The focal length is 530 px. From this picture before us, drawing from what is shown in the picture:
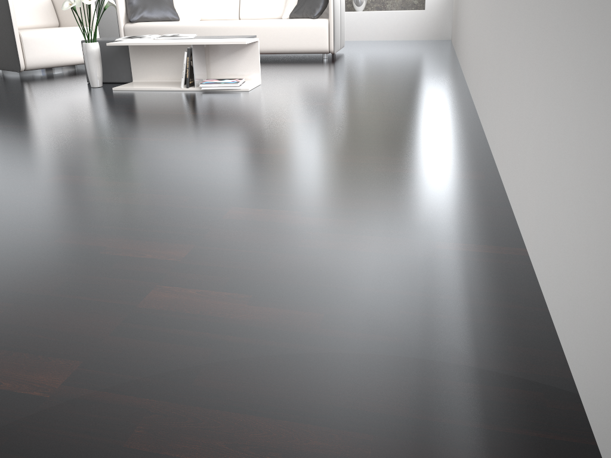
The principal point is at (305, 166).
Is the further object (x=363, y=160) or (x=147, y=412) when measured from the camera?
(x=363, y=160)

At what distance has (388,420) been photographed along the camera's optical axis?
0.72 m

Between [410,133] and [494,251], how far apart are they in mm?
1096

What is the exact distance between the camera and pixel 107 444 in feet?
2.27

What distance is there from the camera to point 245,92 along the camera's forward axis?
3354 mm

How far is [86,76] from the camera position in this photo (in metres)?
3.95

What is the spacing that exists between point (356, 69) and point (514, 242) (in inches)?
128

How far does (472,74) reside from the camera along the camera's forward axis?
304cm

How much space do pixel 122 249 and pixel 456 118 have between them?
1745mm

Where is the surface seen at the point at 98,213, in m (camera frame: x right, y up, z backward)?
(-0.58, -0.13, -1.46)

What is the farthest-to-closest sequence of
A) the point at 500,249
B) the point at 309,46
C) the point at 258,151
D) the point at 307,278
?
1. the point at 309,46
2. the point at 258,151
3. the point at 500,249
4. the point at 307,278

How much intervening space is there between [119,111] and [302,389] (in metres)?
2.41

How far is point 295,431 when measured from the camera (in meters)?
0.70

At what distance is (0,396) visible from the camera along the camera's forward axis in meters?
0.78

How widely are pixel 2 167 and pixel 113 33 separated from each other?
6776 millimetres

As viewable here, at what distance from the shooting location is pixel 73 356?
868mm

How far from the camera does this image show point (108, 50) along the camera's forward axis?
3.85 meters

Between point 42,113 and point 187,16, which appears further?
point 187,16

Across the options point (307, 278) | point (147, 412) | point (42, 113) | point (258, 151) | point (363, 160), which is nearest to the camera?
point (147, 412)

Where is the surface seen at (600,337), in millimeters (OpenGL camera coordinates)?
(380, -222, -677)

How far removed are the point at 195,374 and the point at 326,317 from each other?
256 millimetres

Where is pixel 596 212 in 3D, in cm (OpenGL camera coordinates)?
(40, -6, -71)
